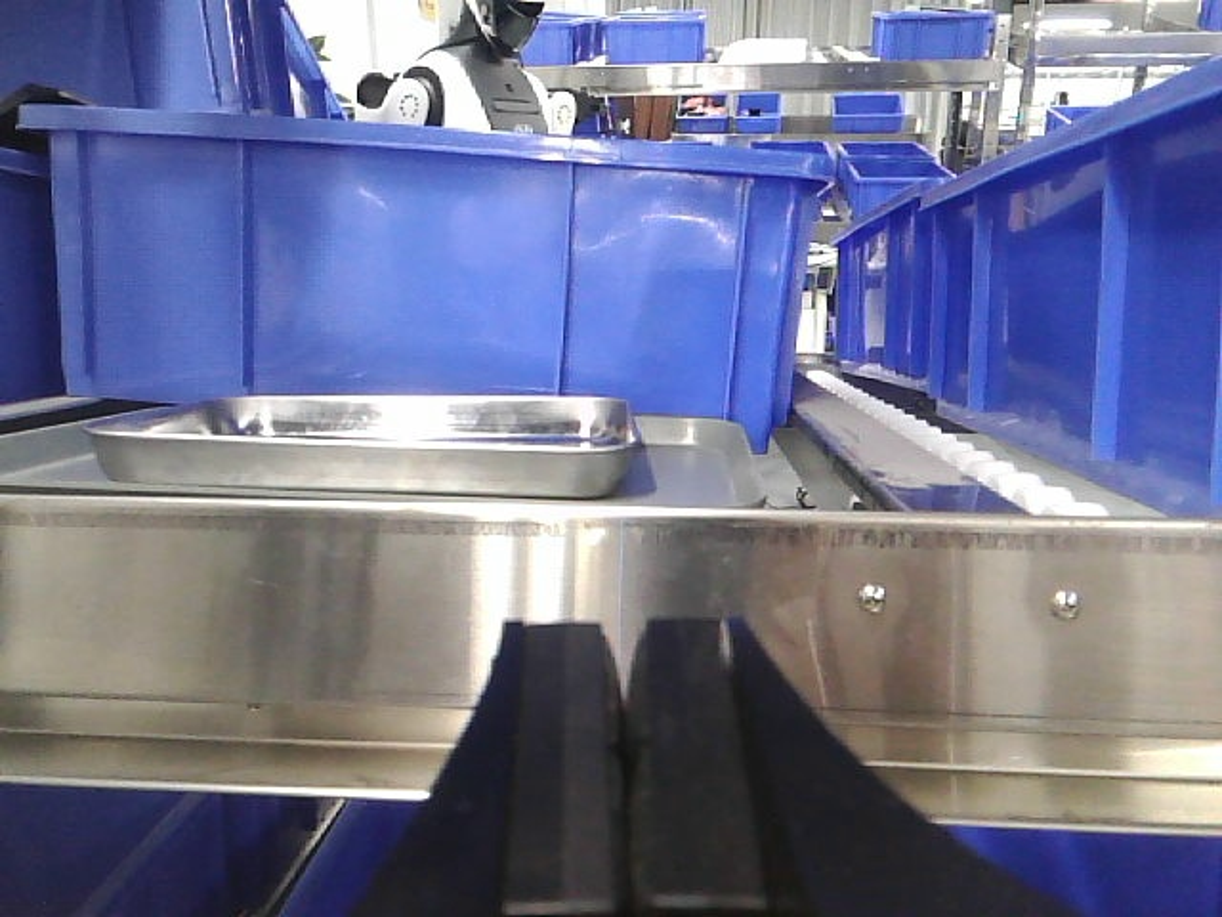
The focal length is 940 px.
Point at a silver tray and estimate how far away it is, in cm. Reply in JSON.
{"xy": [291, 457], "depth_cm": 36.0}
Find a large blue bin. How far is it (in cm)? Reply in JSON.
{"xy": [260, 256], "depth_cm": 55.3}
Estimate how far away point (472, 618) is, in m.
0.291
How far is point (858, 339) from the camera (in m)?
1.179
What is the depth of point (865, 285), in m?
1.108
